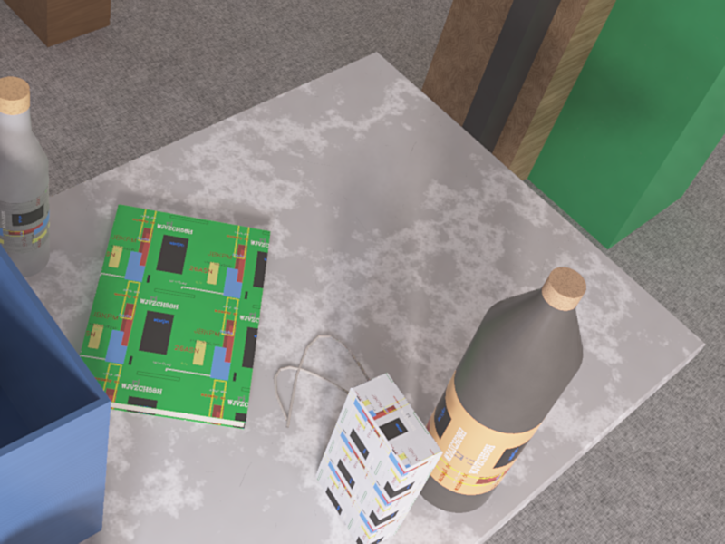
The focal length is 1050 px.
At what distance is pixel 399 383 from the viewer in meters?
1.09

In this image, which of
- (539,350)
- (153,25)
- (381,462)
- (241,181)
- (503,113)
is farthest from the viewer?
(153,25)

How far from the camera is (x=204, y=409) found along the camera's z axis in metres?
1.00

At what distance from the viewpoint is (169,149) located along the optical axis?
121.9 centimetres

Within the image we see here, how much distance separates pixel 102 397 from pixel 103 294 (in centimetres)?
32.0

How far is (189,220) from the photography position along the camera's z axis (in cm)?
114.2

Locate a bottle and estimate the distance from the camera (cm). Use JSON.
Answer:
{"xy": [504, 390], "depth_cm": 84.7}

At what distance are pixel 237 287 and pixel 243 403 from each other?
141 mm

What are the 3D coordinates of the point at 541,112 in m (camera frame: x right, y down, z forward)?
(0.396, -0.352, 2.316)

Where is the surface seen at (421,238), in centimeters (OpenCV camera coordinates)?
(6.9, -3.9, 122.0)

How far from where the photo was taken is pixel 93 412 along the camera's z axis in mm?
749

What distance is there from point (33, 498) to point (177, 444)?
8.38 inches

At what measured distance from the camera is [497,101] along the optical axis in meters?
2.24

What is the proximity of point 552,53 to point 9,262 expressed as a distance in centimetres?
159.3

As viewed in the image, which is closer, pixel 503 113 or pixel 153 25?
pixel 503 113

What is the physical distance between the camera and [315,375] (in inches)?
42.02

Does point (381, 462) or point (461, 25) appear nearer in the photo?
point (381, 462)

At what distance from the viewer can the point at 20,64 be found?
2.43 metres

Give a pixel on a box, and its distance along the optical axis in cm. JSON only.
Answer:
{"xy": [376, 461], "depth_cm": 87.9}
